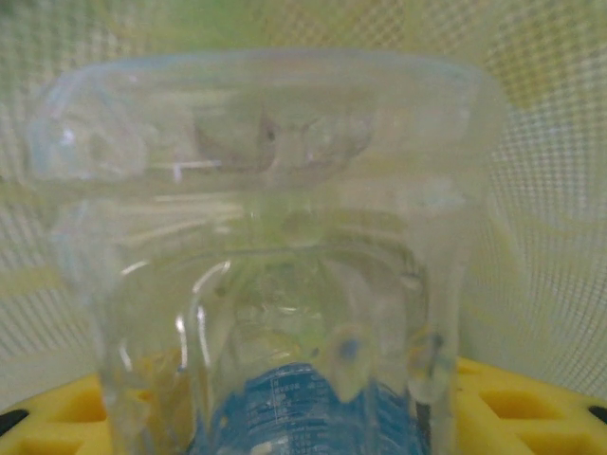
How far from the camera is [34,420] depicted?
0.060 metres

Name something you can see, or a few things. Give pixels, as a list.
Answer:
- clear bottle (276, 285)

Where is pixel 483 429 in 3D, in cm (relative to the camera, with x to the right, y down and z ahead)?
(2.9, 3.2, 5.9)

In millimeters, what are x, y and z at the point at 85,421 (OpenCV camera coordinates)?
(-40, 36, 69)

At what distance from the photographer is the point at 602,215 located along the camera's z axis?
0.117 m

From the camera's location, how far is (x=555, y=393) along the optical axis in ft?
0.217

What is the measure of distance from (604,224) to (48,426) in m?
0.154

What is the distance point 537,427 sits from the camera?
57 mm

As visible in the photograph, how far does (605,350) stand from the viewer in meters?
0.140

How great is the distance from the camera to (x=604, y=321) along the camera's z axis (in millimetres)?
135

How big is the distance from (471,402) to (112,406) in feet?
0.217

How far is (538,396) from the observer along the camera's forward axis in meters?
0.067

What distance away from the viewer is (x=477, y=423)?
0.060m
